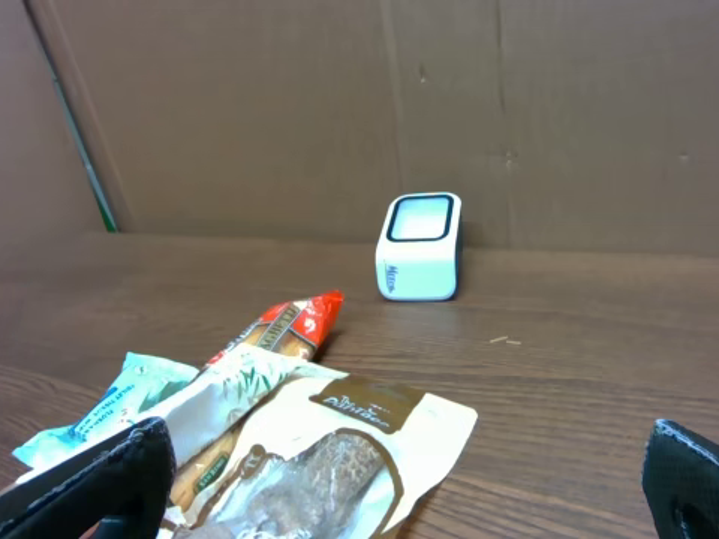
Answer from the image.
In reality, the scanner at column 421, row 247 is 9.1 cm wide.
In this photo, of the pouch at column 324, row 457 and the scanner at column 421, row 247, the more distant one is the scanner.
